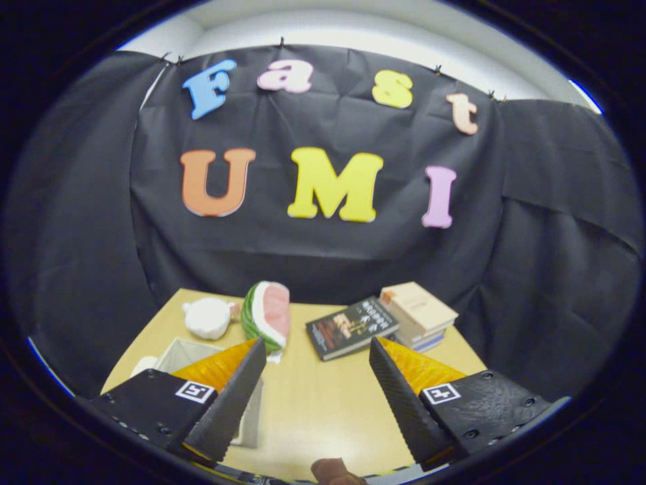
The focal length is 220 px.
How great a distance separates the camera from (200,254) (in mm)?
843

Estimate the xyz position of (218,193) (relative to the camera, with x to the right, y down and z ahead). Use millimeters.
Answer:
(-425, -229, 790)

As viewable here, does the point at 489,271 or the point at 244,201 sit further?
the point at 489,271

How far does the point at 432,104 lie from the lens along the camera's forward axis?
0.748 meters

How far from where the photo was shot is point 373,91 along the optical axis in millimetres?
722

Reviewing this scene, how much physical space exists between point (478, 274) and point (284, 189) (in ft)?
3.751

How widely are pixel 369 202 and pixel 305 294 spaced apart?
528mm

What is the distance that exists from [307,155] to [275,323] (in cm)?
68.7

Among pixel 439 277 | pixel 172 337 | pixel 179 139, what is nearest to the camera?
pixel 172 337

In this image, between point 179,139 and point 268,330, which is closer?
point 268,330

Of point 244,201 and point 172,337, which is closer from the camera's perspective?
point 172,337

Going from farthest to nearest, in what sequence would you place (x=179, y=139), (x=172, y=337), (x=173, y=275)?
(x=173, y=275) > (x=179, y=139) > (x=172, y=337)

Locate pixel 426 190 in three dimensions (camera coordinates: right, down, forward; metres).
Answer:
(0.454, -0.261, 0.850)

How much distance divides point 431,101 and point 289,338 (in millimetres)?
1336

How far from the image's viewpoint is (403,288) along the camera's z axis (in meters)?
0.761

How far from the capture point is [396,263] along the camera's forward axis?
3.060 feet

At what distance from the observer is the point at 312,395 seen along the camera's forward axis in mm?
409

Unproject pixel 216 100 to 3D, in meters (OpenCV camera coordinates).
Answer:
(-0.480, -0.733, 0.666)

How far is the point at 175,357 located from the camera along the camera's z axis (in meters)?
0.326

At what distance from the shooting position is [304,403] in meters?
0.376

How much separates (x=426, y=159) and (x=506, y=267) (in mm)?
773

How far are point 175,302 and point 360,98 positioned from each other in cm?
125.4

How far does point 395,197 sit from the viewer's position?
86.0cm
